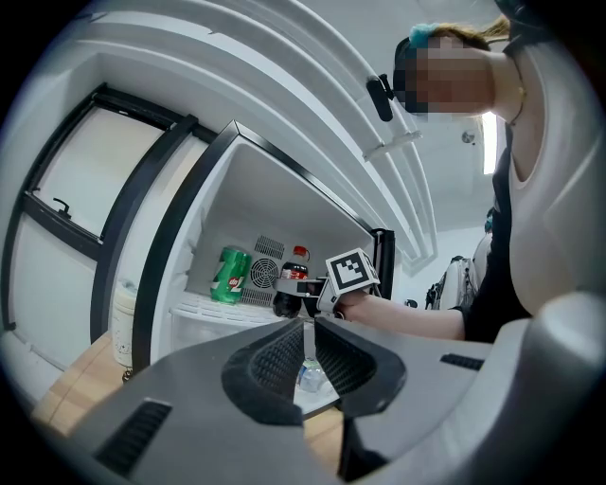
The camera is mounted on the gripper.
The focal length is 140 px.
How far into the scene is point (331, 120), counting from the camera? No need to be exact.
Answer: about 0.75 m
Depth estimate for point (233, 257), please. No need to be exact.
Answer: about 0.27 m
depth from camera for point (404, 185)
No need to be exact.
Answer: about 1.10 m
Which is the far one, point (342, 314) or point (303, 123)?
Answer: point (303, 123)
Length of the straight line joining point (342, 314) and point (190, 314)? No need to be exact.
Answer: about 0.22 m
Please report the distance between the lens and point (253, 276). No need to be exact.
Answer: about 0.35 m
